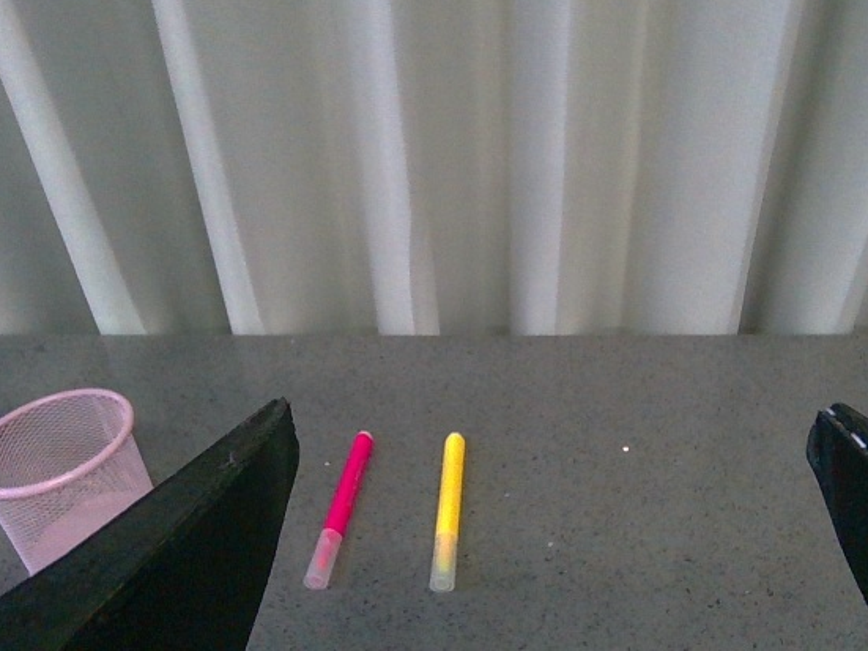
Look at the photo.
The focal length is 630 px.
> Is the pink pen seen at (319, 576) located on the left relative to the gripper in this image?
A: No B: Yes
B
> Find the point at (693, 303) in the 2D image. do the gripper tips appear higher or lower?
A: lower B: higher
A
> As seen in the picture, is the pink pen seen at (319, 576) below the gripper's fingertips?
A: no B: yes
B
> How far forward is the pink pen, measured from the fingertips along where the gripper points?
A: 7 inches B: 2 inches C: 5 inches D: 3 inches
A
